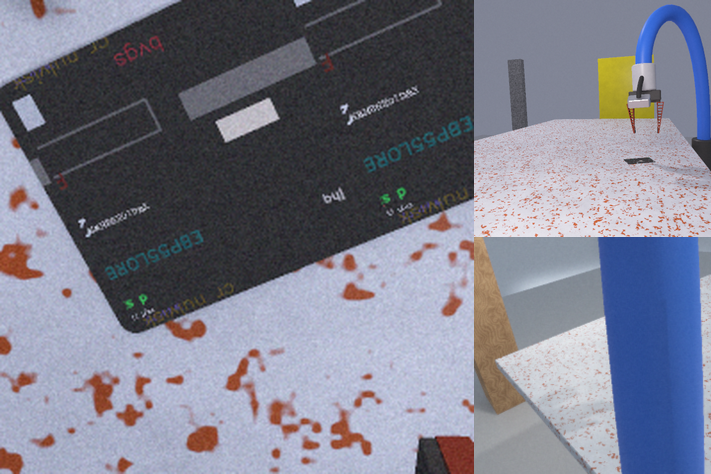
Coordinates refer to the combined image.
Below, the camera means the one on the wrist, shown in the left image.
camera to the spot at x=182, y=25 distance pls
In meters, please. 0.172 meters.
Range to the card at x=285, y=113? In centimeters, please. 17.9 centimeters.
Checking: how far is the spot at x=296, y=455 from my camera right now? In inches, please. 8.2 inches.
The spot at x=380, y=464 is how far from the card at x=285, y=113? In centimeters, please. 7.7 centimeters.
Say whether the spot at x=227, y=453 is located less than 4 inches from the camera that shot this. No.
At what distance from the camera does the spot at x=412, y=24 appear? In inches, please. 6.8 inches.
